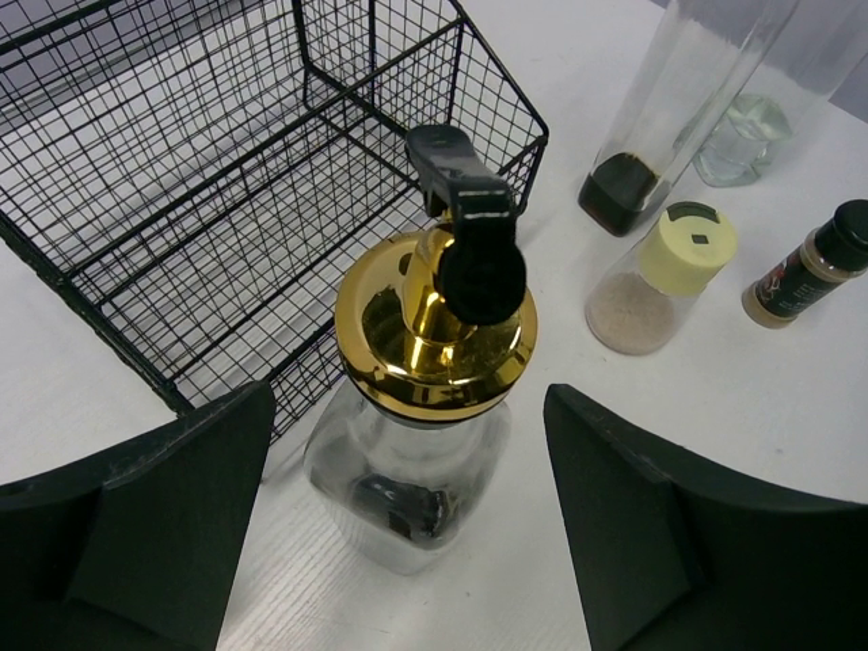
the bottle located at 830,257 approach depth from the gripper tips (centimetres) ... 16.7
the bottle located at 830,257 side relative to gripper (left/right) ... right
